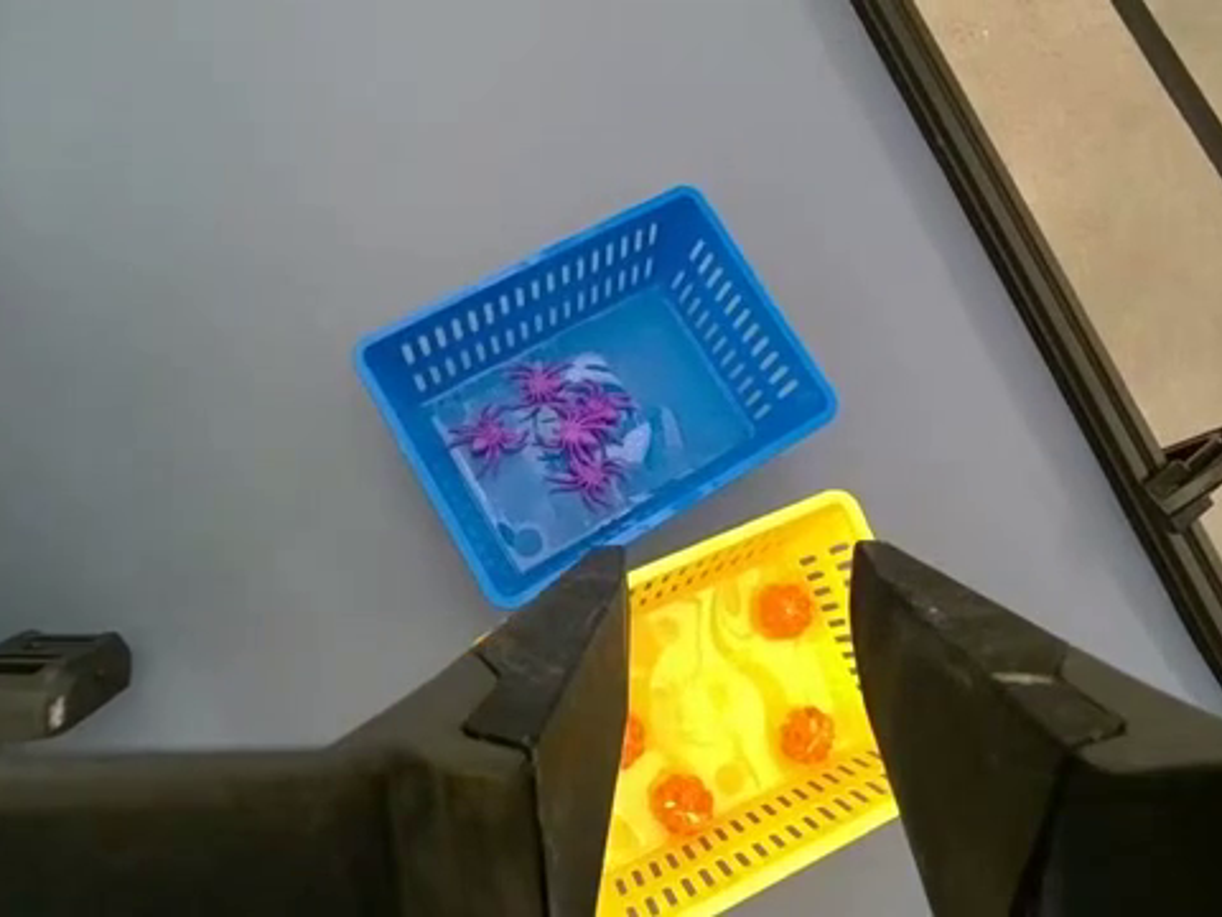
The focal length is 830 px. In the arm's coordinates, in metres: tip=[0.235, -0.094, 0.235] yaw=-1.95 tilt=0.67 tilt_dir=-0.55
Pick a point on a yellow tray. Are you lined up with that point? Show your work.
Yellow tray: pixel (726, 767)
Going straight down, the gripper lands at: (600, 673)
Gap right in the picture ≈ 0.052 m
Gap up in the picture ≈ -0.036 m
Picture right, in the arm's axes = (cos(yaw), sin(yaw)) = (cos(-1.95), sin(-1.95)) = (-0.370, -0.929)
Picture up, in the arm's axes = (-sin(yaw), cos(yaw)) = (0.929, -0.370)
Move = gap right · picture right + gap up · picture up = 0.052 · (-0.370, -0.929) + (-0.036) · (0.929, -0.370) = (-0.053, -0.035) m
New position = tip + move = (0.235, -0.094) + (-0.053, -0.035) = (0.182, -0.129) m
Length of the move = √((-0.053)² + (-0.035)²) = 0.064 m
Lined up (within 0.02 m)? 0.064 ≥ 0.02, so no
